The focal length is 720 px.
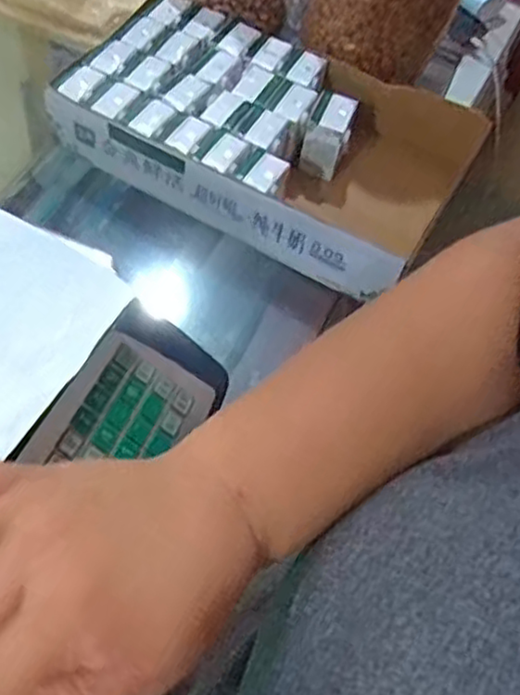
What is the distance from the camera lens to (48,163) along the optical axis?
964 millimetres

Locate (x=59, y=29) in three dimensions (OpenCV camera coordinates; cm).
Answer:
(-24.0, -38.2, 81.3)

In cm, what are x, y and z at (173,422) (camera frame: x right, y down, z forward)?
(-6.8, 5.7, 55.7)

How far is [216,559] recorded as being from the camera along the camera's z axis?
27.7 centimetres

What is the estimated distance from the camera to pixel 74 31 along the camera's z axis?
0.808 metres

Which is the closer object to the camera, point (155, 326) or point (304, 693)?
point (304, 693)

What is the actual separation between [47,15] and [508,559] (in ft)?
2.625

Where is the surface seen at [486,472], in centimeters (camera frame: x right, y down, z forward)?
(7.8, 4.3, 26.4)

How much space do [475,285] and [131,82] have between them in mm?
495

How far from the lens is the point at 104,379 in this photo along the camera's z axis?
535 millimetres

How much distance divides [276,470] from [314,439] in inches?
0.90

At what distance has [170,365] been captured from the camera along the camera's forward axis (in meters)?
0.565

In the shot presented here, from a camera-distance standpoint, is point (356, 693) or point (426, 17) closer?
point (356, 693)

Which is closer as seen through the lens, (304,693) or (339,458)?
(304,693)

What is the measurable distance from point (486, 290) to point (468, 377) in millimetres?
44

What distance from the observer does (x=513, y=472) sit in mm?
254

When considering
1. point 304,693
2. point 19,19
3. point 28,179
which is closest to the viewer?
point 304,693

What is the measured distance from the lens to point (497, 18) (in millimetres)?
1242

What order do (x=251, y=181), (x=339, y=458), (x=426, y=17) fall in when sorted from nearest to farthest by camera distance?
1. (x=339, y=458)
2. (x=251, y=181)
3. (x=426, y=17)

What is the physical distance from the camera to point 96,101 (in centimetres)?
68.5

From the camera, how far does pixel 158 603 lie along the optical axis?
10.10 inches

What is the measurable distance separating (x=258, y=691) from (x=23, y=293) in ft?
1.069

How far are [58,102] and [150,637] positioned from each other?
0.580 m
